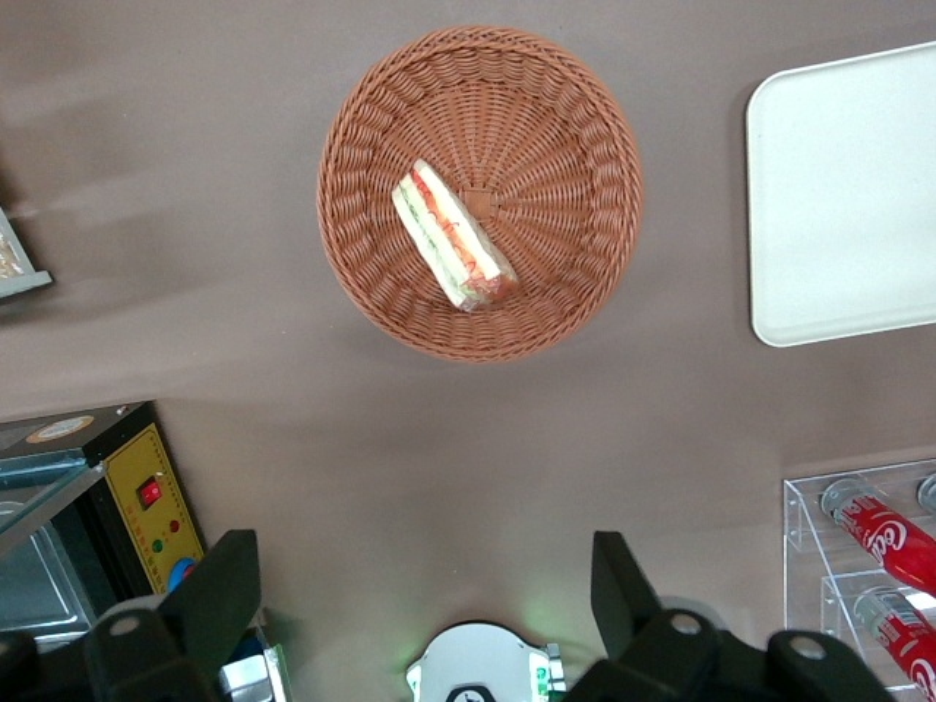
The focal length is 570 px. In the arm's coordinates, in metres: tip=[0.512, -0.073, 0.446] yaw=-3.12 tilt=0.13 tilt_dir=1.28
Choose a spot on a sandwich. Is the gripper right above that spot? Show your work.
Sandwich: pixel (454, 242)
Spot straight below the gripper: (469, 311)
Offset right in the image ≈ -0.012 m
Offset up in the image ≈ 0.055 m
Image right, in the arm's axes = (cos(yaw), sin(yaw)) = (cos(-3.12), sin(-3.12)) = (-1.000, -0.022)
Image up, in the arm's axes = (-sin(yaw), cos(yaw)) = (0.022, -1.000)
Move = offset right · image right + offset up · image up = -0.012 · (-1.000, -0.022) + 0.055 · (0.022, -1.000) = (0.013, -0.055) m
Target = tip + move = (0.512, -0.073) + (0.013, -0.055) = (0.525, -0.128) m
Length of the move = √(0.013² + (-0.055)²) = 0.057 m
Lined up (within 0.02 m)? 0.057 ≥ 0.02, so no
